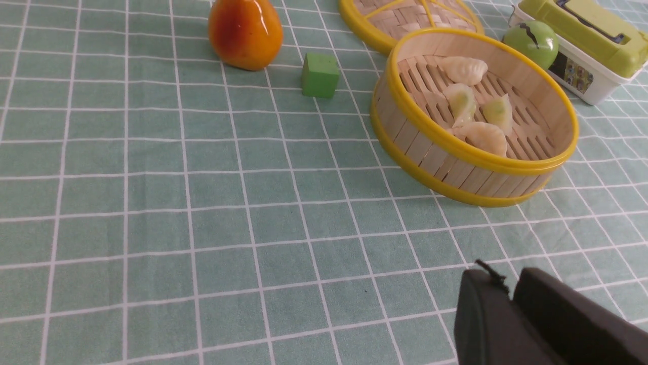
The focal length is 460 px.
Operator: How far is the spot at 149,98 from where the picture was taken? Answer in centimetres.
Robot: Approximately 44.8 centimetres.
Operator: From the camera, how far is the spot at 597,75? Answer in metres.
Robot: I'd estimate 0.616 metres.
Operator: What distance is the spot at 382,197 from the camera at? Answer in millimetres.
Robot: Close to 454 millimetres.
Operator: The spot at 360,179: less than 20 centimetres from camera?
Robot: No
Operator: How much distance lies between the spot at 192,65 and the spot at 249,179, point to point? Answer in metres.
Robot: Approximately 0.163 metres.
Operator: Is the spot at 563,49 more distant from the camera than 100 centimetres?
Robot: No
